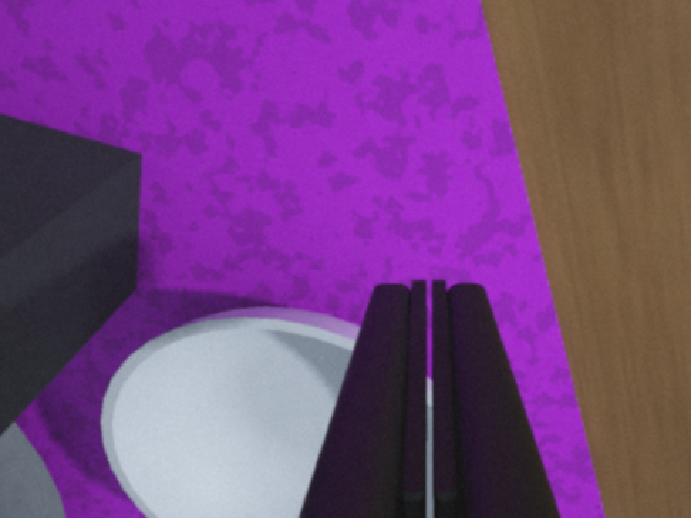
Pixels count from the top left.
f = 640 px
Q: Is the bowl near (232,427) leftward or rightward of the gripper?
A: left
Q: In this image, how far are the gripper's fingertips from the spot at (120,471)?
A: 0.124 meters
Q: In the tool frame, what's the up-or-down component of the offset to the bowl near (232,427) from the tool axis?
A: down 0.078 meters
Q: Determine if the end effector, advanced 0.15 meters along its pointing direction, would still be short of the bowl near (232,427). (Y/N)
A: N
